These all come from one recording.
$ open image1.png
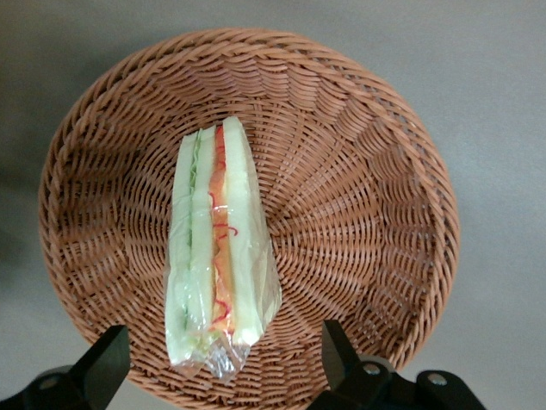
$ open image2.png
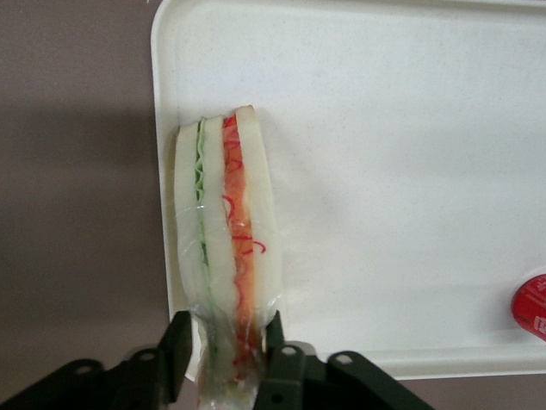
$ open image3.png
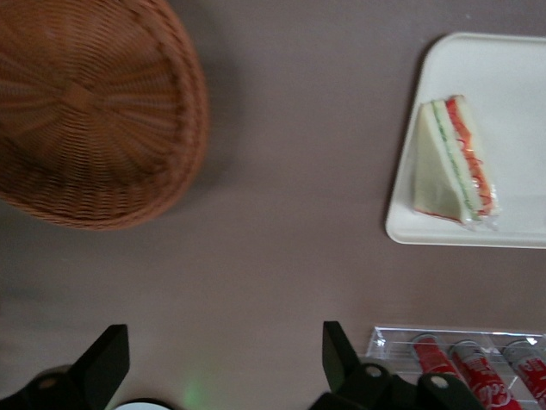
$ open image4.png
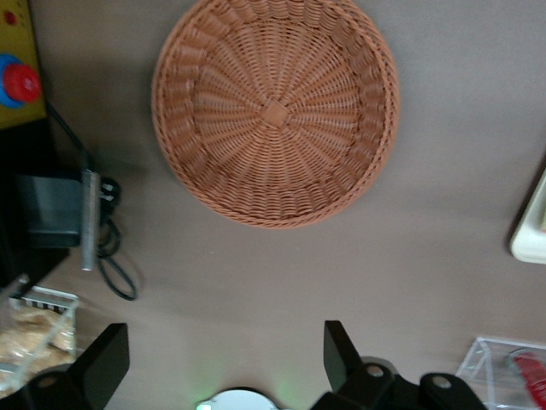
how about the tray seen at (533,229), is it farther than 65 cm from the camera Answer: no
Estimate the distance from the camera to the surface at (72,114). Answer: about 46.9 cm
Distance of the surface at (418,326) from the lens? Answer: about 59.1 cm
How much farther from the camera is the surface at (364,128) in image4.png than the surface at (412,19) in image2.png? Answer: 23.0 cm
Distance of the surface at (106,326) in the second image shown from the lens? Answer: about 23.9 cm
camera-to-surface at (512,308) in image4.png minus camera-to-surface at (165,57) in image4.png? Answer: about 18.3 cm
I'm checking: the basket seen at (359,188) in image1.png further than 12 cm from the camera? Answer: yes
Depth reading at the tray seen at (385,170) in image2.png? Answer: about 22.0 cm
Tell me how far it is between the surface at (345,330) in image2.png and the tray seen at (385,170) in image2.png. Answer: about 12.5 cm
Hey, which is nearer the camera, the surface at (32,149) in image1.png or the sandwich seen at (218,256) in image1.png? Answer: the sandwich seen at (218,256) in image1.png
